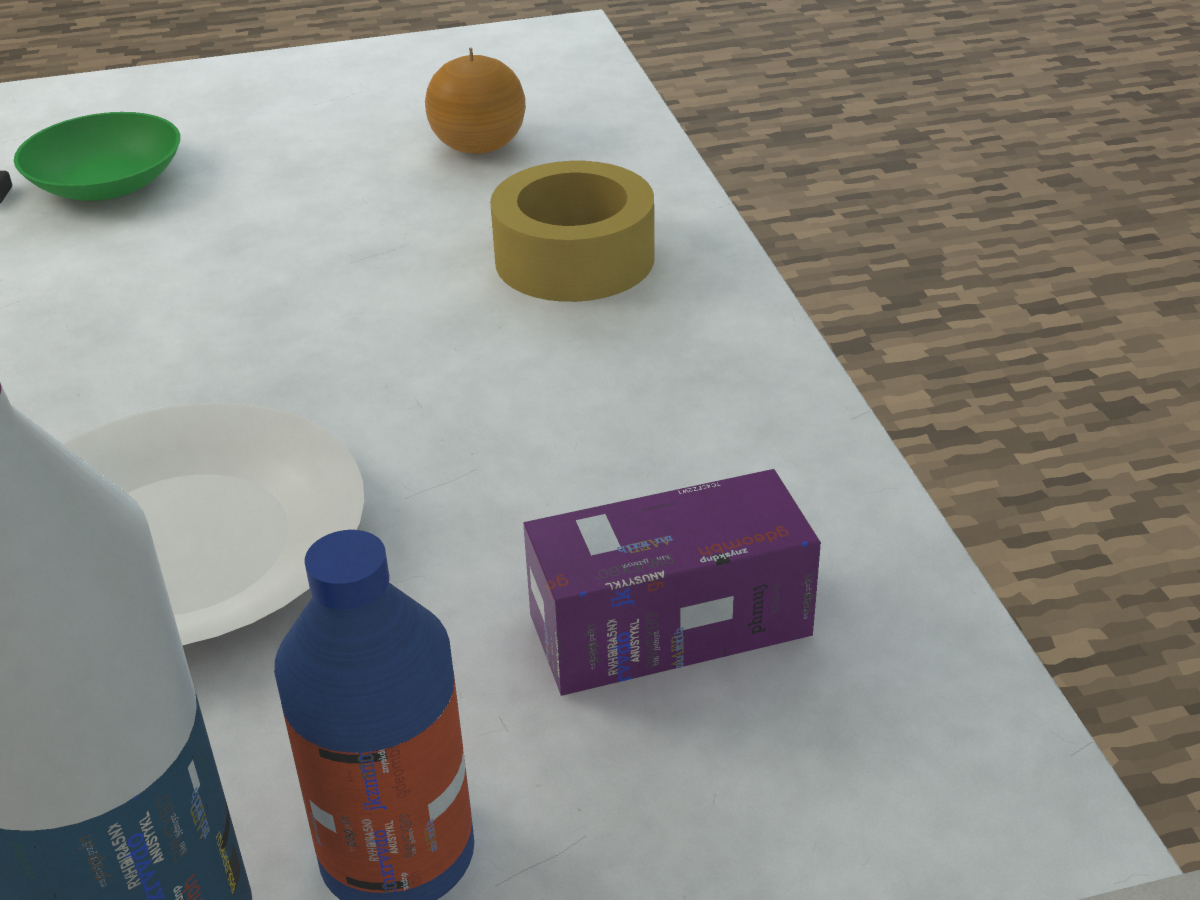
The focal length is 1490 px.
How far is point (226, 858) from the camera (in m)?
0.554
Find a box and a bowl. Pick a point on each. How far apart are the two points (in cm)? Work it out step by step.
Box: pixel (670, 579), depth ≈ 70.3 cm
Bowl: pixel (98, 155), depth ≈ 119.1 cm
Offset across the image ≈ 52.4 cm
Depth offset = 119.1 - 70.3 = 48.8 cm
Distance = sqrt(offset across the image^2 + depth offset^2) = sqrt(52.4^2 + 48.8^2) = 71.6 cm
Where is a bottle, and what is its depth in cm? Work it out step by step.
Pixel: (375, 729)
Edges: (287, 728), (457, 706)
Size in the image = sqrt((457 - 287)^2 + (728 - 706)^2) = 171 px
Actual size ≈ 6.6 cm
Distance = focal length * actual size / size in the image = 1490 * 6.6 / 171 = 57.5 cm
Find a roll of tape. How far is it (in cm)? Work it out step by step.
Pixel: (579, 249)
Edges: (493, 231), (653, 231)
Size in the image = 653 - 493 = 160 px
Actual size ≈ 10.8 cm
Distance = focal length * actual size / size in the image = 1490 * 10.8 / 160 = 100.6 cm
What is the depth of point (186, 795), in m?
0.515
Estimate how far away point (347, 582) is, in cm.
54.4
